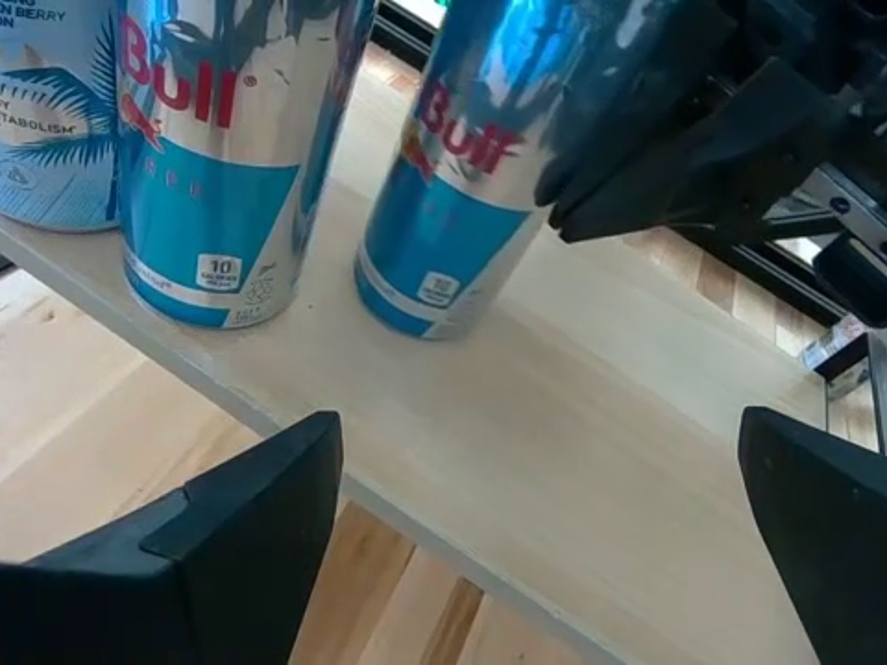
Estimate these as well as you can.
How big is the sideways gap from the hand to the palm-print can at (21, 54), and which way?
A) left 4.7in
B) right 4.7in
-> A)
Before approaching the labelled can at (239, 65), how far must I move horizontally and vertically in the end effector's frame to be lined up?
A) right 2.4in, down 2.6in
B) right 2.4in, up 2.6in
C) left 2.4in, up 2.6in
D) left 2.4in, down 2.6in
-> C)
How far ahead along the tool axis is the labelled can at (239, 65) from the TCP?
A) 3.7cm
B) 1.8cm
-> A)
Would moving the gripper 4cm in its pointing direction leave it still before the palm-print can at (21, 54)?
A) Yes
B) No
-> A)
